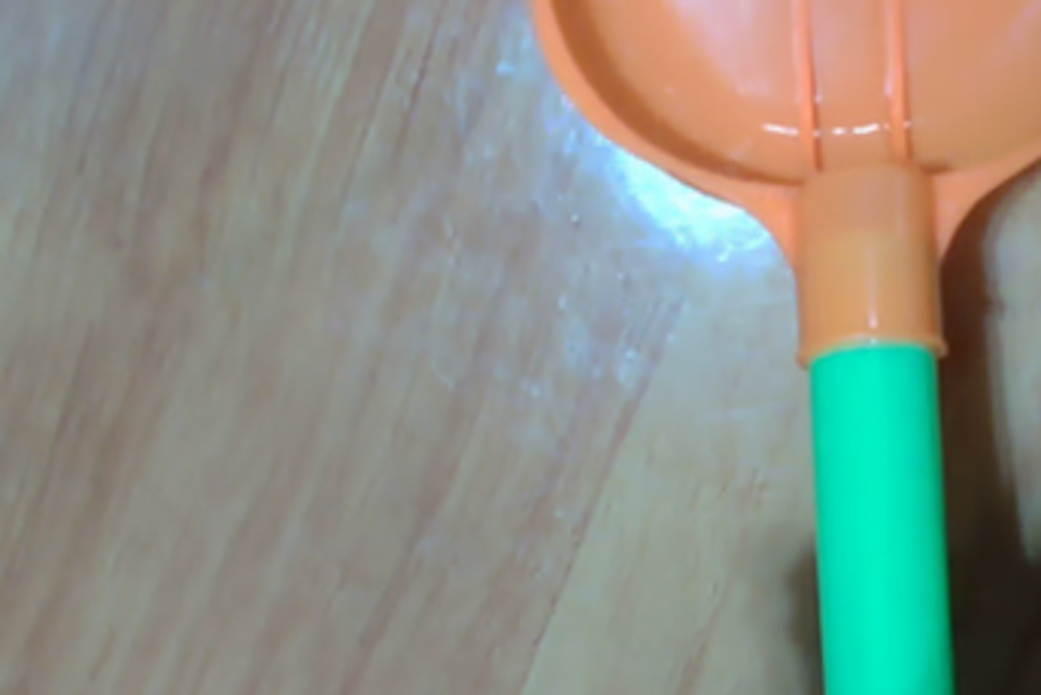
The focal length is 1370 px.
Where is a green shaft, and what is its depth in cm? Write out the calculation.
Location: (872, 383)
Endpoints: (822, 649), (949, 642)
Apparent span = √((949 − 822)² + (649 − 642)²) = 127 px
Physical span ≈ 1.7 cm
Distance = focal length × physical span ÷ apparent span = 1370 × 1.7 ÷ 127 = 18.3 cm
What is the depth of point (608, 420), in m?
0.285
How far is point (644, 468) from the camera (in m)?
0.286
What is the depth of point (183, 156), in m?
0.287
